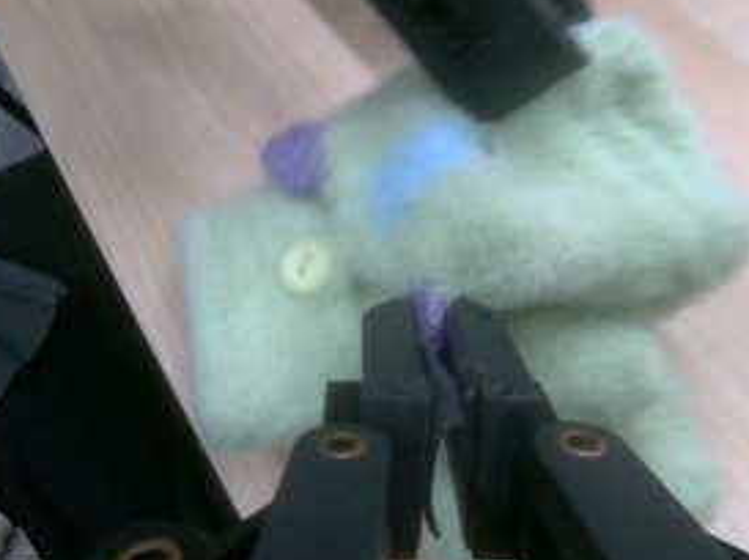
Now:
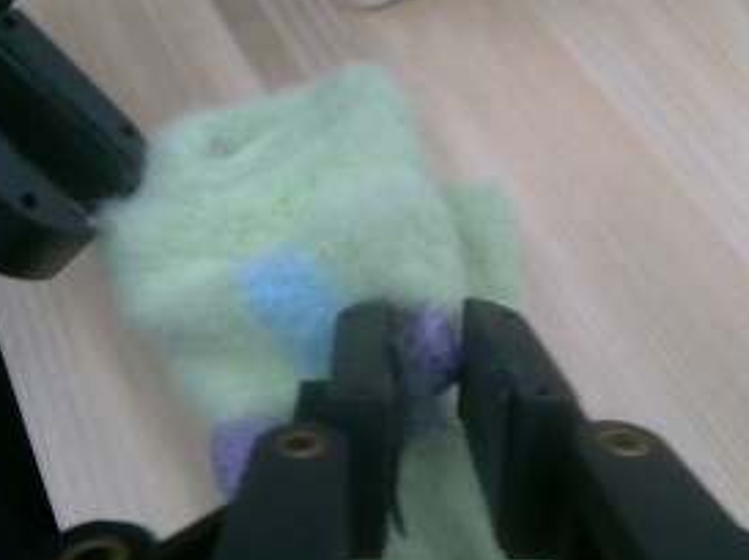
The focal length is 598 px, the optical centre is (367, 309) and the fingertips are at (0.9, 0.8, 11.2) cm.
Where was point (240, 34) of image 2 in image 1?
[338, 25]
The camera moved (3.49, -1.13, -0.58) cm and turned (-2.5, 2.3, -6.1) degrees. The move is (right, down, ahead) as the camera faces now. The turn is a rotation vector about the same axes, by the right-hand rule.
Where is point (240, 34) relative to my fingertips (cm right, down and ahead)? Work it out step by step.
Same point in image 1: (338, 25)
Lens distortion: small
Without the rotation = (338, 25) rotated by (2.5, -2.3, 6.1) degrees = (346, -11)
Parallax in x = 346 - 240 = 106 px
Pixels from centre = 346 - 367 = -21 px
Depth = (focal length · move right - pixels from centre · move ahead) / parallax = (598 · 3.49 - (-21) · (-0.58)) / 106 = (2087.02 - 12.18) / 106 = 2074.84 / 106 = 19.6 cm
Right of the camera = (x - centre x) · depth / focal length = (240 - 367) · 19.6 / 598 = -4.2 cm
Down from the camera = (y - centre y) · depth / focal length = (34 - 309) · 19.6 / 598 = -9.0 cm
From the fingertips = (right, down, depth) - fingertips = (-4.2, -9.0, 19.6) - (0.9, 0.8, 11.2) = (-5.1, -9.8, 8.4) cm
Between the fingers? no
